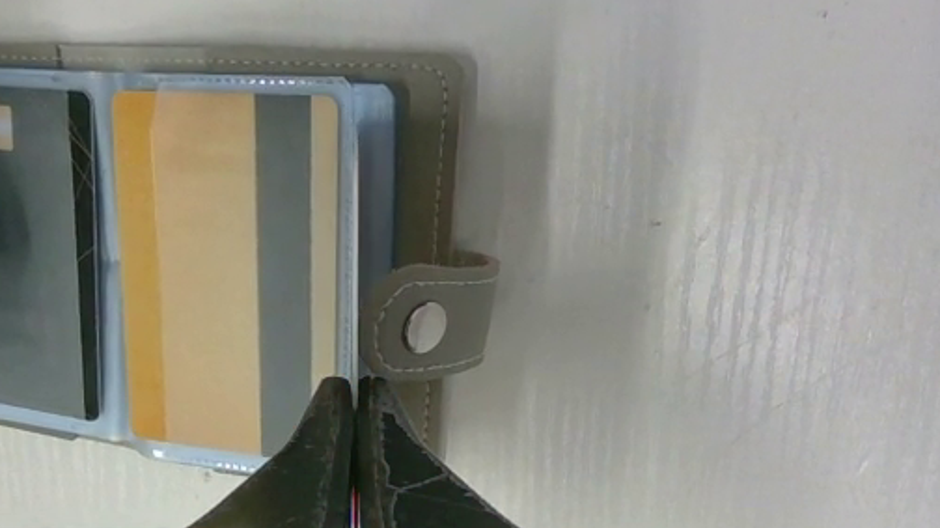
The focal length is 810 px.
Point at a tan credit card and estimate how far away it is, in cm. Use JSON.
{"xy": [226, 157], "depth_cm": 17.8}
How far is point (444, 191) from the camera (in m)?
0.178
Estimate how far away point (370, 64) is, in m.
0.178
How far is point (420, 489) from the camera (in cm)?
9.1
